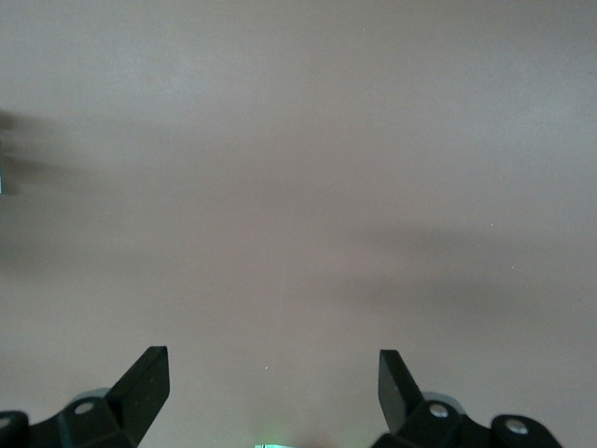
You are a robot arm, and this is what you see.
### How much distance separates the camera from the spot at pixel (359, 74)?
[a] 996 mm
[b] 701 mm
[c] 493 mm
[c]

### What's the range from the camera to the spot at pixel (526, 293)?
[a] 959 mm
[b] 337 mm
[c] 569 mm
[c]

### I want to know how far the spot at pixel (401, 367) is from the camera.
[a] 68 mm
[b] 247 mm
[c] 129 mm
[c]

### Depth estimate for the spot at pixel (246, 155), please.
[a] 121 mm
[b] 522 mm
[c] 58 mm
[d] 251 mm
[b]

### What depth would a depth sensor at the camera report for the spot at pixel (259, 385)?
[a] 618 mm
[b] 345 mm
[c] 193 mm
[a]

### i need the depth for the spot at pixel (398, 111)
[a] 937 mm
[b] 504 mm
[b]

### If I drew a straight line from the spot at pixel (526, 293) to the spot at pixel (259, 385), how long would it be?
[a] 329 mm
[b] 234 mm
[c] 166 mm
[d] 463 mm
[d]

